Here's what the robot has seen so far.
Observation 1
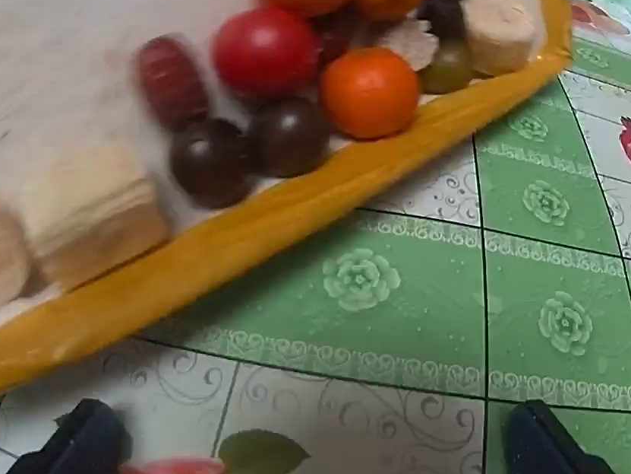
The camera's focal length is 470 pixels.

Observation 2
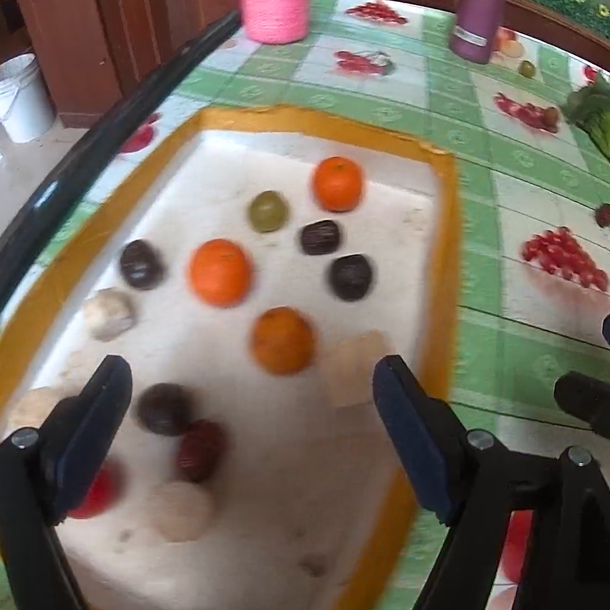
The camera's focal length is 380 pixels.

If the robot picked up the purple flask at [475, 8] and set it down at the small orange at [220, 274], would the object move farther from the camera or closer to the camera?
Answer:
closer
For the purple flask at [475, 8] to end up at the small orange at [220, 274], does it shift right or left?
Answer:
left
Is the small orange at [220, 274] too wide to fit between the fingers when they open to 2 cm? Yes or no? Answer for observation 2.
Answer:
yes
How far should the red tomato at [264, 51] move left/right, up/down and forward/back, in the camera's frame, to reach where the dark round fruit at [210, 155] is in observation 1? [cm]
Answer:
left: 1.5 cm / down: 3.0 cm / forward: 0.3 cm
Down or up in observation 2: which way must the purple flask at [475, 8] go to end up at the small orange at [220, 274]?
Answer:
down
